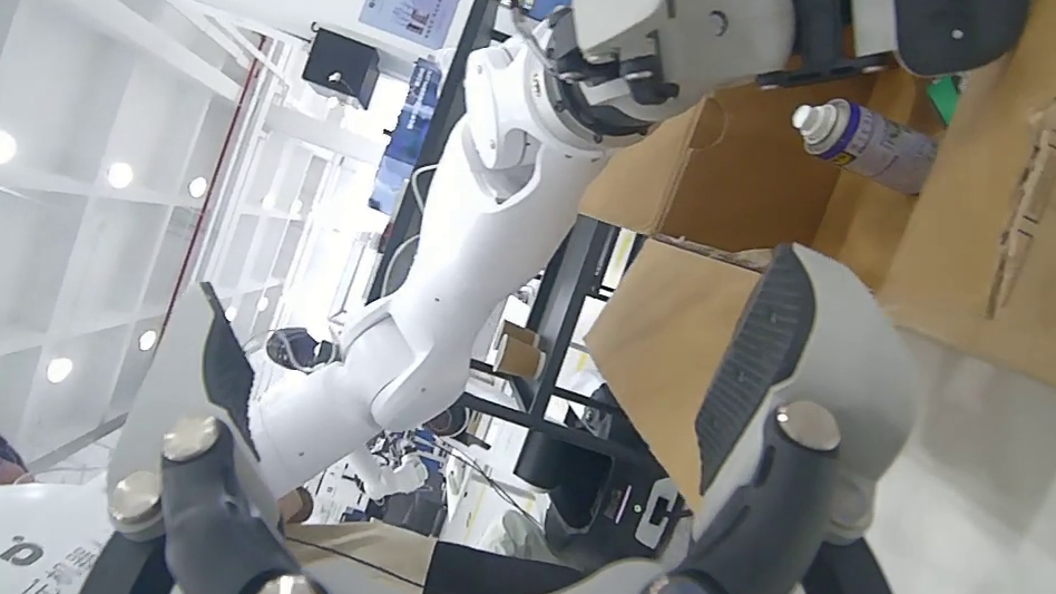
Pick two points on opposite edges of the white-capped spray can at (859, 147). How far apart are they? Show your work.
Actual span ~ 4.7 cm
Endpoints: (849, 171), (875, 112)
Span in the image = sqrt((875 - 849)**2 + (171 - 112)**2) = 64 px
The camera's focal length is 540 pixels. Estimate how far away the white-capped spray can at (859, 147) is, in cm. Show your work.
Distance = focal length * actual span / span in the image = 540 * 4.7 / 64 = 39.7 cm
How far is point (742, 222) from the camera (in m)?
0.515
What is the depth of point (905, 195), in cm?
41.7
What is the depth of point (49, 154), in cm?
366.9
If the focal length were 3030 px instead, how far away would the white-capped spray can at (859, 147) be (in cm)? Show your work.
Distance = focal length * actual span / span in the image = 3030 * 4.7 / 64 = 222.5 cm
